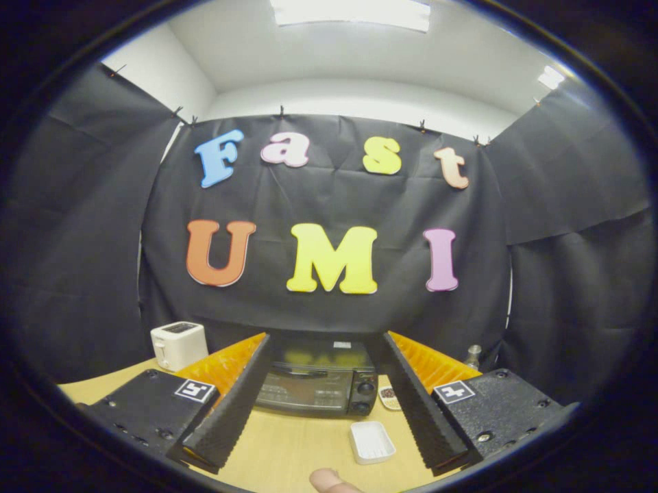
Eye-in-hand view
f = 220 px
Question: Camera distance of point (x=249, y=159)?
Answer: 96.4 cm.

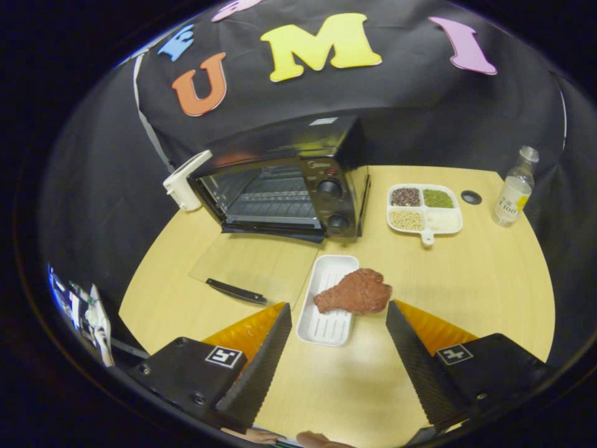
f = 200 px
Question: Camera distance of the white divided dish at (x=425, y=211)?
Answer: 35.8 cm.

